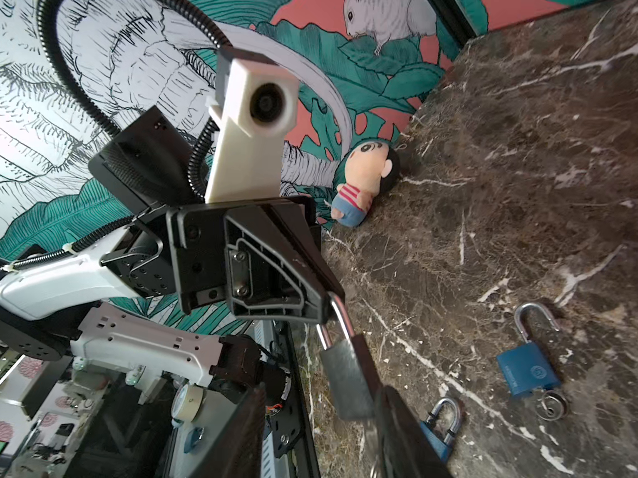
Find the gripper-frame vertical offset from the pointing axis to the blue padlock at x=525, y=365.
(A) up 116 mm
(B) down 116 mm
B
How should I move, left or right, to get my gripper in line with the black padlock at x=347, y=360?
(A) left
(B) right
B
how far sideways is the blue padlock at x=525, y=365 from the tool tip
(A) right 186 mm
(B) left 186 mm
A
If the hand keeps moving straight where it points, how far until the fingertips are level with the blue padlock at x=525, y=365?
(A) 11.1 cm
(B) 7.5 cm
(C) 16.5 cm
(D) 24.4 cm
A
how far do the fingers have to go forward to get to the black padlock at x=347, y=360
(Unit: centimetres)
1.9 cm
